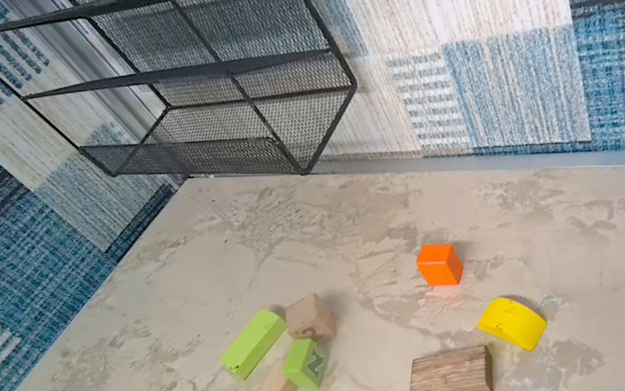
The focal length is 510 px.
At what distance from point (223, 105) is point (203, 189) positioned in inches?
5.17

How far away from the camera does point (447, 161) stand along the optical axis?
0.572m

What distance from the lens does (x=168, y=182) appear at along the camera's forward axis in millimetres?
929

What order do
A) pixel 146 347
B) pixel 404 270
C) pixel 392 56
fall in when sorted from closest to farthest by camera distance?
pixel 404 270, pixel 392 56, pixel 146 347

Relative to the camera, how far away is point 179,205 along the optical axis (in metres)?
0.812

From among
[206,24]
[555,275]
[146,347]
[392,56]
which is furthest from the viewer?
[206,24]

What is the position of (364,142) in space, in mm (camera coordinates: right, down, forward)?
(68, -59, 658)

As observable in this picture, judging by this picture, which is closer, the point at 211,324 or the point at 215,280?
the point at 211,324

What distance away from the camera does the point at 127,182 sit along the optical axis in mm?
891

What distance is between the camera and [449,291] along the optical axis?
42.8 cm

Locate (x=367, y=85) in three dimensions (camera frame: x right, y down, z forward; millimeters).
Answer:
(66, -111, 599)

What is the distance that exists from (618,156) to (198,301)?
46.7 centimetres

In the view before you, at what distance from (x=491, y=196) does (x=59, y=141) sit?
0.600m

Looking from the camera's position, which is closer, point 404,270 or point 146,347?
point 404,270

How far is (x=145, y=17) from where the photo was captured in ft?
2.369

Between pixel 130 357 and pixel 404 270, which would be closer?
pixel 404 270

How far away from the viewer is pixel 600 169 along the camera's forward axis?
425 mm

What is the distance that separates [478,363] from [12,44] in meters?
0.703

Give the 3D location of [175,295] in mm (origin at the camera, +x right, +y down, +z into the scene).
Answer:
(-148, 112, 656)

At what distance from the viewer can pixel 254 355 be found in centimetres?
49.7

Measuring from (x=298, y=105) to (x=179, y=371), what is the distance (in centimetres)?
29.4

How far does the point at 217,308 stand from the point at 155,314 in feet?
0.312

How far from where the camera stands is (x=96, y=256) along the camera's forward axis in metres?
0.852
